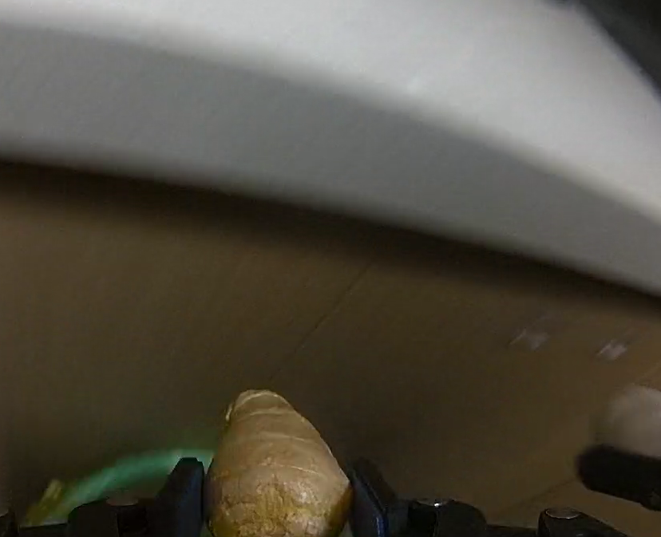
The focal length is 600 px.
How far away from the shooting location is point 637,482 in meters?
0.19

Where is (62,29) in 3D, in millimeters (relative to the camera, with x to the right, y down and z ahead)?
(-71, -67, 143)

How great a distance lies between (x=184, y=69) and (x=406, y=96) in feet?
0.26

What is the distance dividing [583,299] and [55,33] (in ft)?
1.00

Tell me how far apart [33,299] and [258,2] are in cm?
14.2

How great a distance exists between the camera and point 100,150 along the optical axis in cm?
17.2

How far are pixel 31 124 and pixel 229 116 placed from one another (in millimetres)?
61

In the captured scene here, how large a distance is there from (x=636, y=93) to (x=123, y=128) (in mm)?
502

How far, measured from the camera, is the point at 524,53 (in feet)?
1.13

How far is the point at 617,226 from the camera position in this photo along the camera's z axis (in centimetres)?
28.0

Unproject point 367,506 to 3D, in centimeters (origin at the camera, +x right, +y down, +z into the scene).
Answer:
(0.8, 4.6, 11.0)

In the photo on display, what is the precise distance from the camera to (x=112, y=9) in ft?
0.51

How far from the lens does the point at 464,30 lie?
1.005 ft

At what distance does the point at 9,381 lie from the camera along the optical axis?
23.3 centimetres

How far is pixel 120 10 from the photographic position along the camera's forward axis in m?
0.16

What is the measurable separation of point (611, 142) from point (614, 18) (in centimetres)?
45.5

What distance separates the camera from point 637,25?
61.2 cm

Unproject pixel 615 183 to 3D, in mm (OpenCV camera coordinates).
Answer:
(143, -45, 275)
